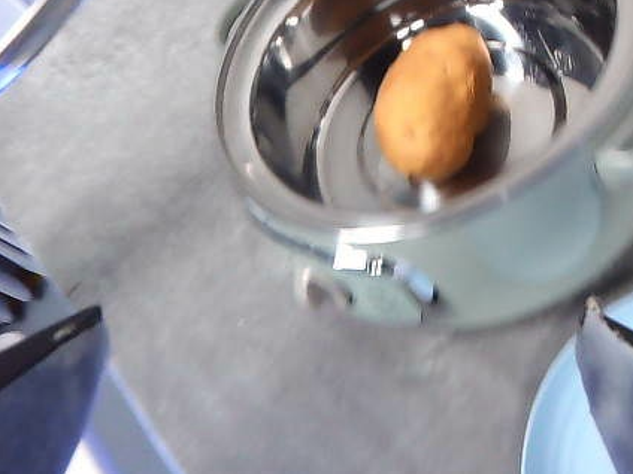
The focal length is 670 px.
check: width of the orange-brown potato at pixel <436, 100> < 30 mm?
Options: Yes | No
No
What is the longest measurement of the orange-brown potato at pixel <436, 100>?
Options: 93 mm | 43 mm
93 mm
